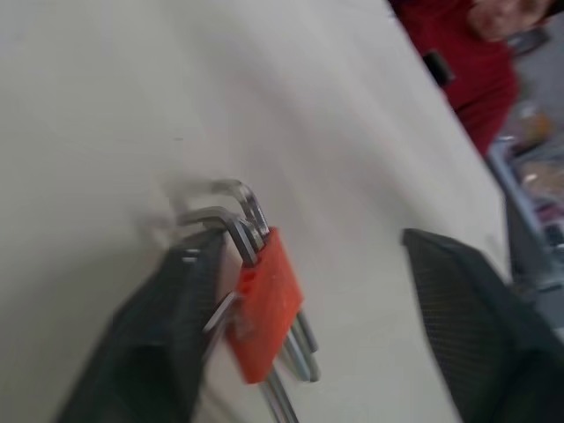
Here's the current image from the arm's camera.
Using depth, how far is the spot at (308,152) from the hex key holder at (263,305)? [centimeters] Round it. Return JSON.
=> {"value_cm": 11}
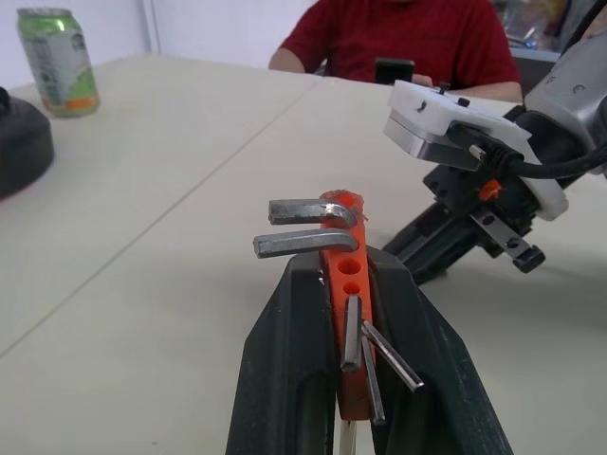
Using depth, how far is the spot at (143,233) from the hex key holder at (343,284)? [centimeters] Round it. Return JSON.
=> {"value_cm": 24}
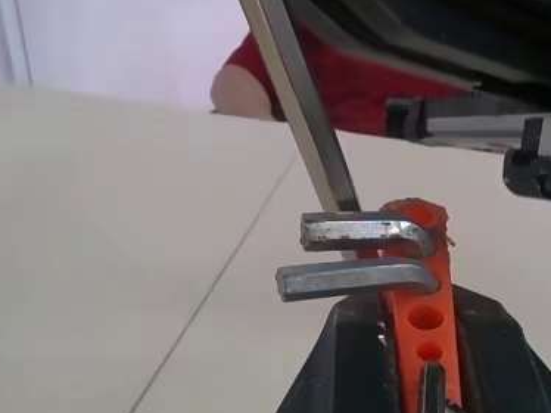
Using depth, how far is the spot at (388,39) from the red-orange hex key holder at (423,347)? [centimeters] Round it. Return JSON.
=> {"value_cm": 4}
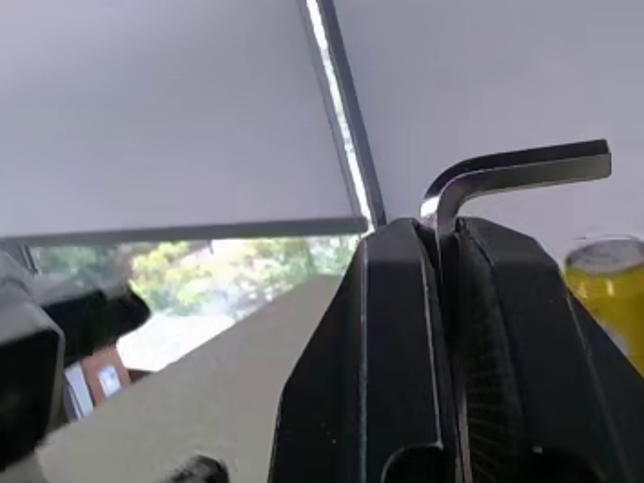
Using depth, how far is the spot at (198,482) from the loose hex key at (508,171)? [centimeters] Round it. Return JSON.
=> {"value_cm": 15}
